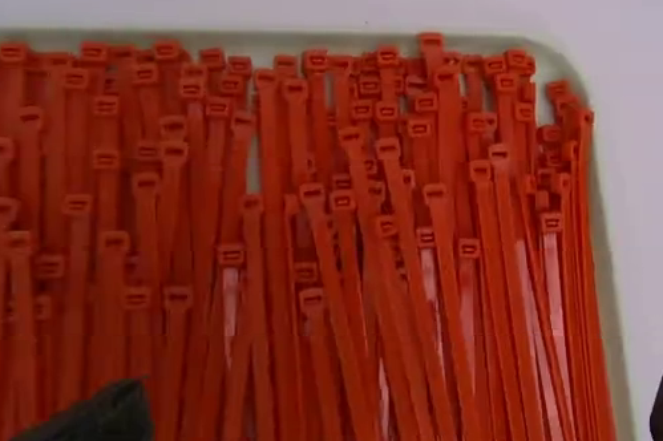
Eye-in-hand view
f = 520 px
The gap between the jaw tips and the pale tray at x=602, y=287 is about 14.9 centimetres.
